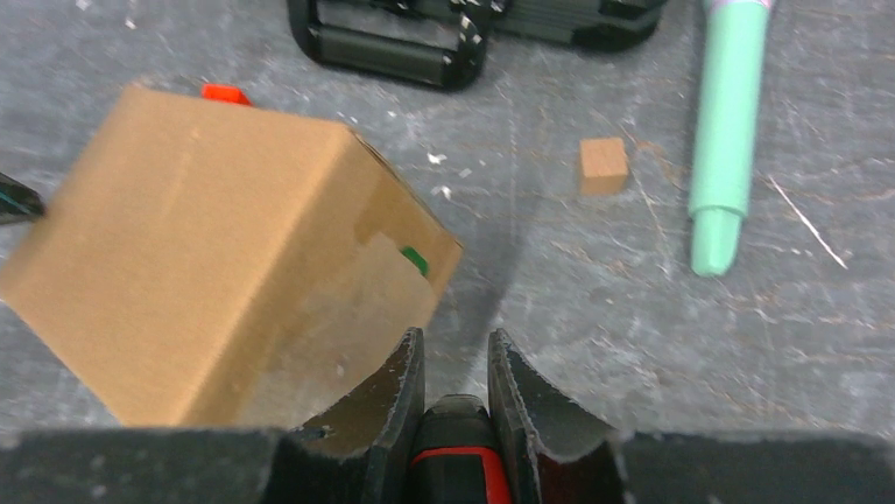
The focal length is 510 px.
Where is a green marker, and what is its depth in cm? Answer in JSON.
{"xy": [724, 130], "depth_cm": 28.9}
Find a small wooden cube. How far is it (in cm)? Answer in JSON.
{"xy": [604, 163], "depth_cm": 29.5}
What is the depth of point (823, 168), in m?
0.31
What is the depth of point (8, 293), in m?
0.22
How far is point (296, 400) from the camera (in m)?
0.18
